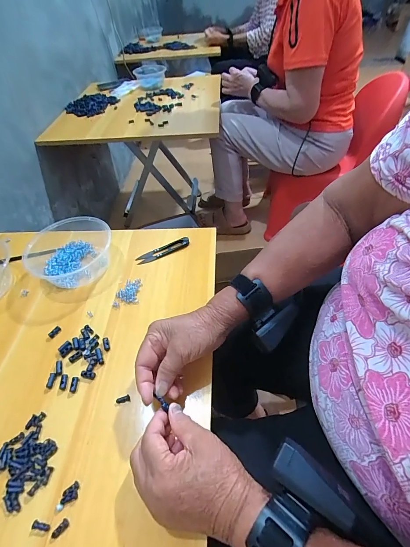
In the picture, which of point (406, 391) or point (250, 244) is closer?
point (406, 391)

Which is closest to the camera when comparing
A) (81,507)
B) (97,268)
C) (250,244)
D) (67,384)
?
(81,507)

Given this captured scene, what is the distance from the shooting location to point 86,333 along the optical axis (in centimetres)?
41.0

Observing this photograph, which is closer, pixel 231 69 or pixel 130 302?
pixel 130 302

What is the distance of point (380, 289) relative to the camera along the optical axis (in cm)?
23.0

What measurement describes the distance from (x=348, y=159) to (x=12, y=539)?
4.028ft

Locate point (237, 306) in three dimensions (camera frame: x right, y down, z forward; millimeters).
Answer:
(39, 39, 333)

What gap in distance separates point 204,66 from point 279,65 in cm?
168.7

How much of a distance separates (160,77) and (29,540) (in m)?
1.373

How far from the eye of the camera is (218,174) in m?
1.096

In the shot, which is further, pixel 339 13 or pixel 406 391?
pixel 339 13

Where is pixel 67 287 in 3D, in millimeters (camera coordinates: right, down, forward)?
(-235, 24, 472)

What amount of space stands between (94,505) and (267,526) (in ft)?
0.589

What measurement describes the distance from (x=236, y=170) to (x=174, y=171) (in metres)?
0.403

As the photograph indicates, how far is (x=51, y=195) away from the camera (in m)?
0.980

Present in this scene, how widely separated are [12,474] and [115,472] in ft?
0.372

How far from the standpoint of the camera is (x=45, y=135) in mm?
843

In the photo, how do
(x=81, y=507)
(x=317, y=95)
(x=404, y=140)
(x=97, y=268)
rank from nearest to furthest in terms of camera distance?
(x=404, y=140)
(x=81, y=507)
(x=97, y=268)
(x=317, y=95)

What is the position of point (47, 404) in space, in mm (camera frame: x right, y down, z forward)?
(-200, 166, 349)

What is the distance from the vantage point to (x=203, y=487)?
24.1cm

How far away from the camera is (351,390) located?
26.7cm

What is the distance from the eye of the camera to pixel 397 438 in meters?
0.205

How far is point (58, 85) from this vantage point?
3.230ft
